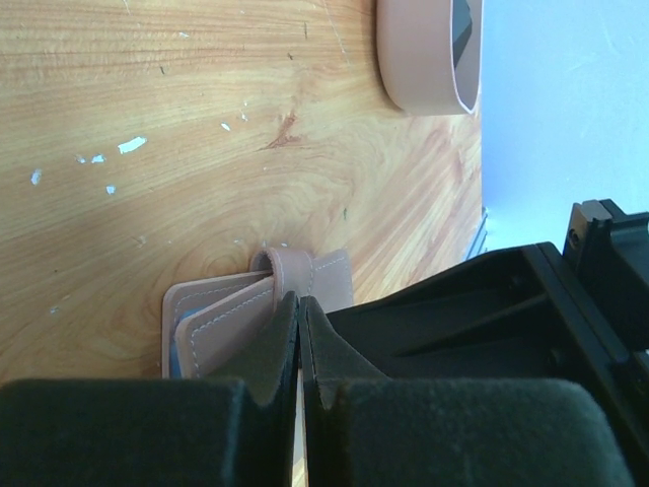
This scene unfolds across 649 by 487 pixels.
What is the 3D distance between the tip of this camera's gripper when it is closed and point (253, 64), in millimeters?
84

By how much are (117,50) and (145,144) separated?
0.02m

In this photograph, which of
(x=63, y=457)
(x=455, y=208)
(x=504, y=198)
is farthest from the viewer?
(x=504, y=198)

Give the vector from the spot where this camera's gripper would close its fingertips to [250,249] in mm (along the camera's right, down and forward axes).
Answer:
(-18, -18, 8)

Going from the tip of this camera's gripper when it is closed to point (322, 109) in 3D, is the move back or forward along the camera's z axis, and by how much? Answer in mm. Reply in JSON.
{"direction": "forward", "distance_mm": 51}

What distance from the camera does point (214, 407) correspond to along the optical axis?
1.29 inches

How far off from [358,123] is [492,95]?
48.7 cm

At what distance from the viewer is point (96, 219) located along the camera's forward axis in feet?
0.33

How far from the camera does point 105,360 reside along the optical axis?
10.5 cm

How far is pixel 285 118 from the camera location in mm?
173

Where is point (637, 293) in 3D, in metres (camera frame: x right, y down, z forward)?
(0.079, 0.013, 0.114)

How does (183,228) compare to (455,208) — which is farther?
(455,208)

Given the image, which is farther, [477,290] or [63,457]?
[477,290]

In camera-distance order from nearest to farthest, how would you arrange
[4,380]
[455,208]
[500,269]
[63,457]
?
[63,457]
[4,380]
[500,269]
[455,208]

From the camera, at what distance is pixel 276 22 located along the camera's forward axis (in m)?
0.16

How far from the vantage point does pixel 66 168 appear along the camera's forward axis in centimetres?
9.4

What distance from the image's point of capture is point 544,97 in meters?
0.62

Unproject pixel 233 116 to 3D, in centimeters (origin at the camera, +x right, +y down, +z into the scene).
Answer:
(-3.0, -4.2, 14.4)

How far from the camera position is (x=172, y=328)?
121mm

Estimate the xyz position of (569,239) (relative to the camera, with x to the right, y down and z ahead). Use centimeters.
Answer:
(7.3, -0.1, 13.4)

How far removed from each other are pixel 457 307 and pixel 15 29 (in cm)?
14.0

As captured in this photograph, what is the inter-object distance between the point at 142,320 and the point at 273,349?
0.04 metres

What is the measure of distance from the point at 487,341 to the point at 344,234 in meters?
0.11

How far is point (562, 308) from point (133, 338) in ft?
0.38

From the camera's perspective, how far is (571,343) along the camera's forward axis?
116 millimetres

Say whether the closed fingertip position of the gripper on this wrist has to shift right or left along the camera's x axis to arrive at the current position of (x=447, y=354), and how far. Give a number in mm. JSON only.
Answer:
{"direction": "right", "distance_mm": 46}

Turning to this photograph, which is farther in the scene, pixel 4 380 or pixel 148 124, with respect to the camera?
pixel 148 124
